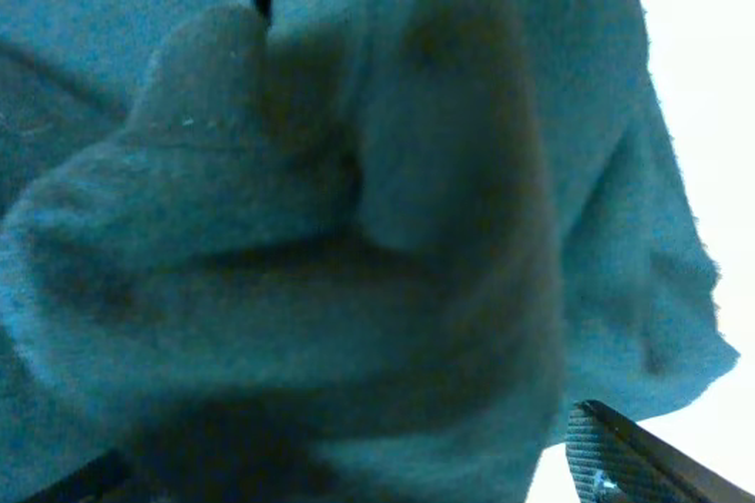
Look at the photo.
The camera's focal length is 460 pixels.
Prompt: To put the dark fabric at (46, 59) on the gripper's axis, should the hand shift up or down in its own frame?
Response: Up.

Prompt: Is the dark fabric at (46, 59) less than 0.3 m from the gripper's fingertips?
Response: Yes.

